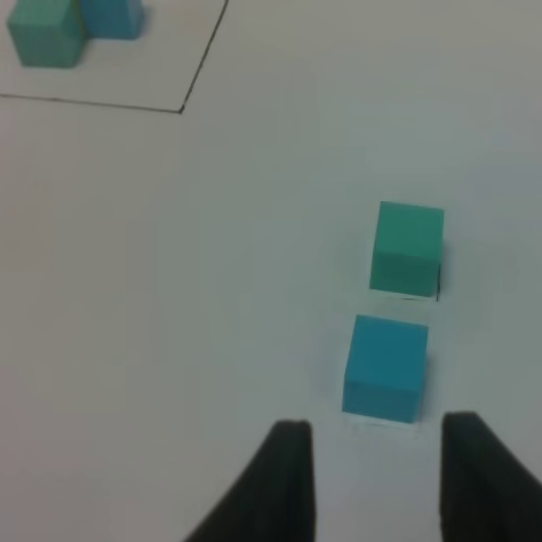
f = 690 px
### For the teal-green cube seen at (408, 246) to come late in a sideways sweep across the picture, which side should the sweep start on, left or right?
left

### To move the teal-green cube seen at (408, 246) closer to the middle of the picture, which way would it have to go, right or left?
left

